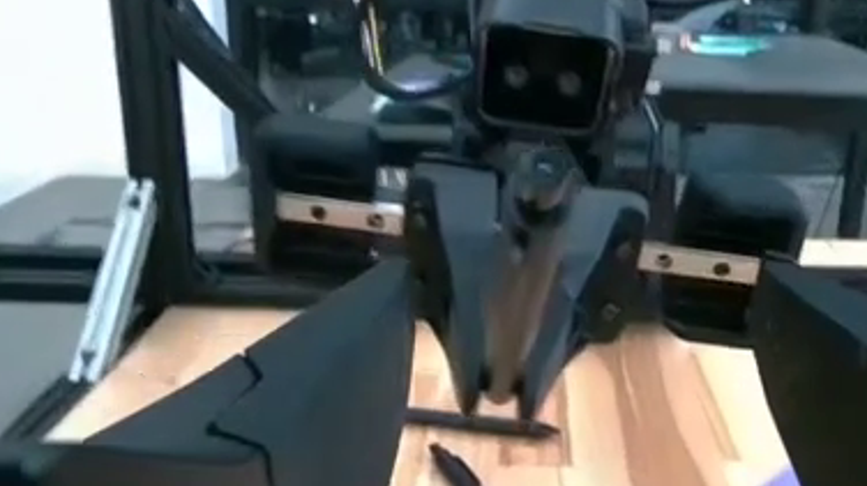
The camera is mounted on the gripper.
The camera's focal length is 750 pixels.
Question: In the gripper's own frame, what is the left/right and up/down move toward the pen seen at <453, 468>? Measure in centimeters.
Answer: You'd move 5.0 cm left and 25.7 cm down.

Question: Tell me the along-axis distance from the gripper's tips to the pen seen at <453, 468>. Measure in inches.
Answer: Approximately 9.4 in.

